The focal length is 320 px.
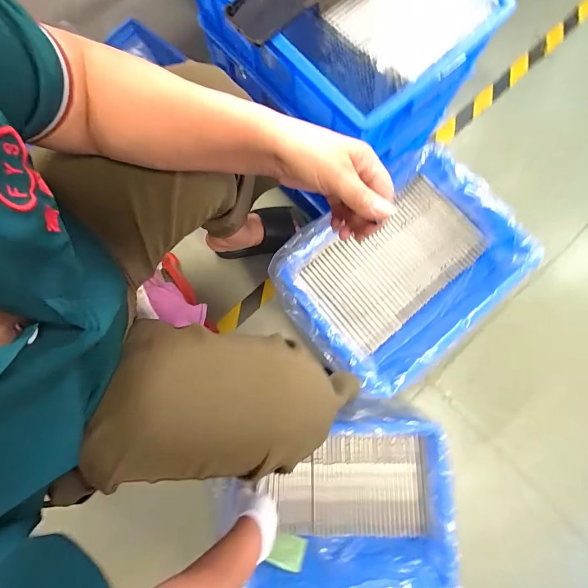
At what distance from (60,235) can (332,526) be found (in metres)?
0.714

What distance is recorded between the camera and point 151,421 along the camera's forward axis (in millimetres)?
307

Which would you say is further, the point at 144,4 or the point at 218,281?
the point at 144,4

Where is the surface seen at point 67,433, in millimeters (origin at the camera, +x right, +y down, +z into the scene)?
(-159, 98, 224)

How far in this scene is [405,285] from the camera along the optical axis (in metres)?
0.639

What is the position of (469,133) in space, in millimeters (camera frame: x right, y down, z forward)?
(479, -436, 867)

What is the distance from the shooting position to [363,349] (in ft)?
2.008

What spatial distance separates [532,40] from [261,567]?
4.943 feet

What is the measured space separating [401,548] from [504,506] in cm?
25.5

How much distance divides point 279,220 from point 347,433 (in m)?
0.488

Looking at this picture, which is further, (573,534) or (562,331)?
(562,331)

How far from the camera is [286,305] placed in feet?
2.005

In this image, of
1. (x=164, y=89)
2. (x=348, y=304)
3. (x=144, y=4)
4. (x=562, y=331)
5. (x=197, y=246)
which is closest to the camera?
(x=164, y=89)

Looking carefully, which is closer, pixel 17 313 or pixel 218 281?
pixel 17 313

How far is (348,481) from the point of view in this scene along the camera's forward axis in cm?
68.1

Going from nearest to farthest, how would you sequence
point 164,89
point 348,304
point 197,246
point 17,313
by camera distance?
point 17,313, point 164,89, point 348,304, point 197,246

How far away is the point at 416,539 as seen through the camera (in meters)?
0.663

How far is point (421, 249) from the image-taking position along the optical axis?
2.154ft

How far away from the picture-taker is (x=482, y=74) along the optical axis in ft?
2.818

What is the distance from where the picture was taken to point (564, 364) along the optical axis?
36.75 inches

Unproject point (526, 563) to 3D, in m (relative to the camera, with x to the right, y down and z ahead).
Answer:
(0.512, 0.595, 0.703)

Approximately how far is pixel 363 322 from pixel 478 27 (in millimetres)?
477

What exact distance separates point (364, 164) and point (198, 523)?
0.766 metres
